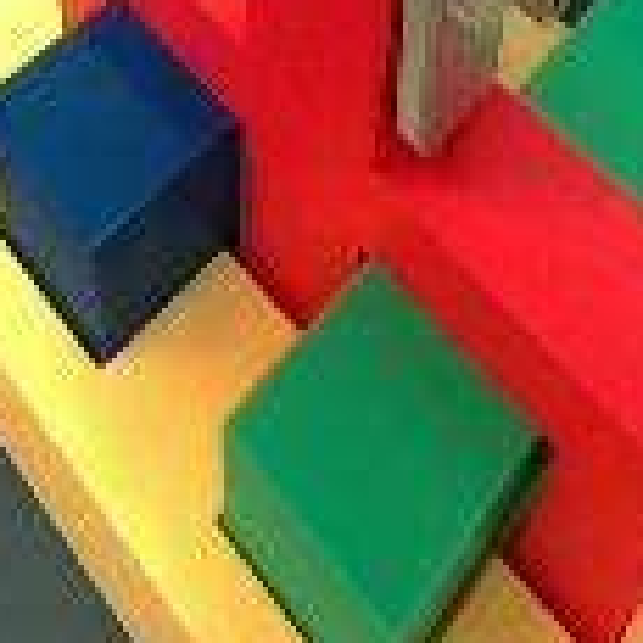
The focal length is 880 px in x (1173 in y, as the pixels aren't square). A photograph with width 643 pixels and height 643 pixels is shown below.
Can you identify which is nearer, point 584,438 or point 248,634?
point 584,438

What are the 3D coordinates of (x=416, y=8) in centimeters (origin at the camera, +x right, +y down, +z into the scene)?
(1.3, -3.2, 11.6)

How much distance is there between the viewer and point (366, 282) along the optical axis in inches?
5.97

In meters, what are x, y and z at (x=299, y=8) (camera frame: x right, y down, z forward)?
(-0.004, -0.037, 0.135)

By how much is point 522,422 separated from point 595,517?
1.5 centimetres

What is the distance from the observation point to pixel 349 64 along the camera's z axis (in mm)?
133

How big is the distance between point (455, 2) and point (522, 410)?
0.176 feet

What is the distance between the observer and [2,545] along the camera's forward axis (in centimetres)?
21.3

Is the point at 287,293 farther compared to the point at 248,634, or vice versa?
the point at 287,293

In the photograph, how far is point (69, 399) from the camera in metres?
0.170

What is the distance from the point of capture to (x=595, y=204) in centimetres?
14.2

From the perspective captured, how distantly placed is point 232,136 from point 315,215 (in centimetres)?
2.2

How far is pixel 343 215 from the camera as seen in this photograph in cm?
15.4

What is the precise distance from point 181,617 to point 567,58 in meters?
0.114

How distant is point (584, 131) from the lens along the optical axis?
6.82 inches

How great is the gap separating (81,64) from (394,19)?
75 mm

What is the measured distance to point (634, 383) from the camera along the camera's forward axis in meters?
0.128

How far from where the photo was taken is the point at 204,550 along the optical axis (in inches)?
6.29

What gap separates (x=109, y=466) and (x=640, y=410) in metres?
0.094

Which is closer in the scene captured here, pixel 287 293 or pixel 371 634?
pixel 371 634

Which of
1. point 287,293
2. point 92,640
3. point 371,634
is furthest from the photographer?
point 92,640

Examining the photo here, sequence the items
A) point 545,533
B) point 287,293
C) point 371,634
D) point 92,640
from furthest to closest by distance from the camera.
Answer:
point 92,640, point 287,293, point 545,533, point 371,634

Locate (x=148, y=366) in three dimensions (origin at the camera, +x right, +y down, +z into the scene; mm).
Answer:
(-34, 6, 175)
